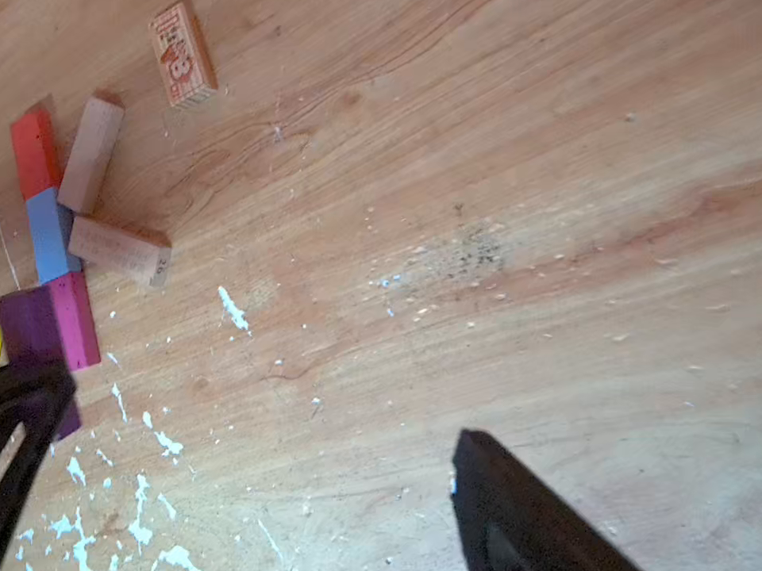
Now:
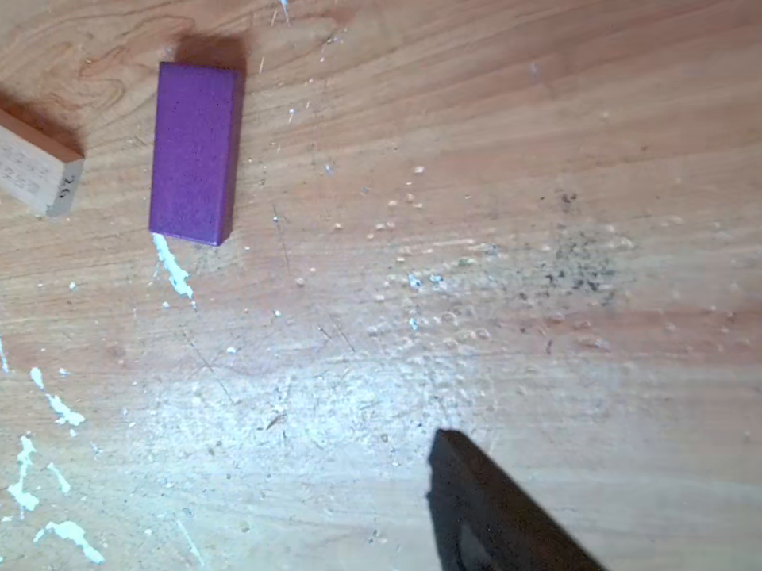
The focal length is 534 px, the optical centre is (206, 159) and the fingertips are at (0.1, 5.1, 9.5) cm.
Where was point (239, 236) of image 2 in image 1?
[272, 278]
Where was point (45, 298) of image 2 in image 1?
[151, 354]
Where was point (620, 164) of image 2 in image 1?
[481, 180]
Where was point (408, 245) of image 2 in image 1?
[375, 258]
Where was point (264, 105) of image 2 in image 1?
[275, 191]
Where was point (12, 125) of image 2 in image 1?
[126, 232]
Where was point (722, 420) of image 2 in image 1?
[596, 332]
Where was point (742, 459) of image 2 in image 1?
[619, 357]
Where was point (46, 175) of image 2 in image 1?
[148, 258]
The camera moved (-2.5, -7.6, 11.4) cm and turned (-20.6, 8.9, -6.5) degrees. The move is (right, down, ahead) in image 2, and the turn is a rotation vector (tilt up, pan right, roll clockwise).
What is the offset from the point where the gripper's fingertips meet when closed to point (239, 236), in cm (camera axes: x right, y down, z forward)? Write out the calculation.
Same point in image 1: (272, 278)
Lens distortion: small
Without the rotation = (272, 278) rotated by (20.6, -8.9, 6.5) degrees = (185, 85)
Shift in y = 85 − 236 = -151 px
Pixels from centre = 85 − 159 = -74 px
Depth = (focal length × move down − pixels from centre × move ahead) / shift = (534 × (-7.6) − (-74) × 11.4) / (-151) = (-4058.4 − (-843.6)) / (-151) = -3214.8 / (-151) = 21.3 cm
Right of the camera ≈ 1.3 cm
Down from the camera ≈ 2.9 cm
From the fingertips = (right, down, depth) − fingertips = (1.3, 2.9, 21.3) − (0.1, 5.1, 9.5) = (1.2, -2.2, 11.8) cm
Between the fingers? no
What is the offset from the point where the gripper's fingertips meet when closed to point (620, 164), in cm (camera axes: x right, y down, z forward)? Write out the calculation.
Same point in image 1: (481, 180)
Lens distortion: small
Without the rotation = (481, 180) rotated by (20.6, -8.9, 6.5) degrees = (398, 14)
Shift in x = 398 − 620 = -222 px
Pixels from centre = 398 − 206 = 192 px
Depth = (focal length × move right − pixels from centre × move ahead) / shift = (534 × (-2.5) − 192 × 11.4) / (-222) = (-1335 − 2188.8) / (-222) = -3523.8 / (-222) = 15.9 cm
Right of the camera = (x − centre x) × depth / focal length = (620 − 206) × 15.9 / 534 = 12.3 cm
Down from the camera = (y − centre y) × depth / focal length = (164 − 159) × 15.9 / 534 = 0.1 cm
From the fingertips = (right, down, depth) − fingertips = (12.3, 0.1, 15.9) − (0.1, 5.1, 9.5) = (12.2, -5.0, 6.4) cm
Between the fingers? no
